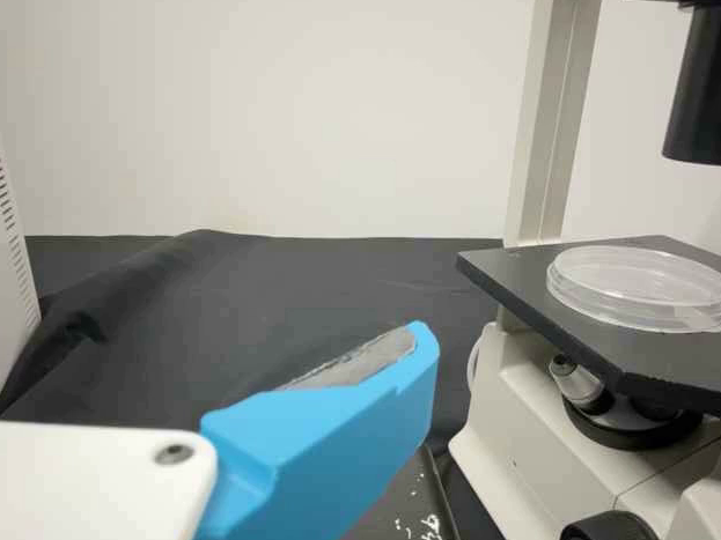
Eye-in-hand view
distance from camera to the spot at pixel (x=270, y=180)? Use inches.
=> 35.7in
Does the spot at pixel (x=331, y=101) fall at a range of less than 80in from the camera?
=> yes
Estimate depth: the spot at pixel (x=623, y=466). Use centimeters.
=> 27.4cm
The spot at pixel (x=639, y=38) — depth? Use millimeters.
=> 759mm
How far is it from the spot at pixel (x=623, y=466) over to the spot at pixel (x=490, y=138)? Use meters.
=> 0.686m
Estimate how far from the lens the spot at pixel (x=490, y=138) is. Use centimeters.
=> 86.9cm
